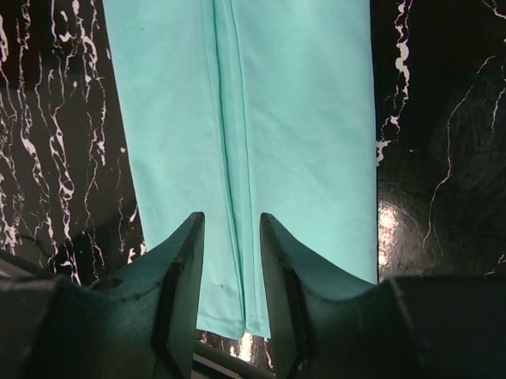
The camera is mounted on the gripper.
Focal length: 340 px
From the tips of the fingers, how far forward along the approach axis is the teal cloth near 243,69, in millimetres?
149 millimetres
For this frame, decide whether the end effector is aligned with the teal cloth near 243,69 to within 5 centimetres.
Yes
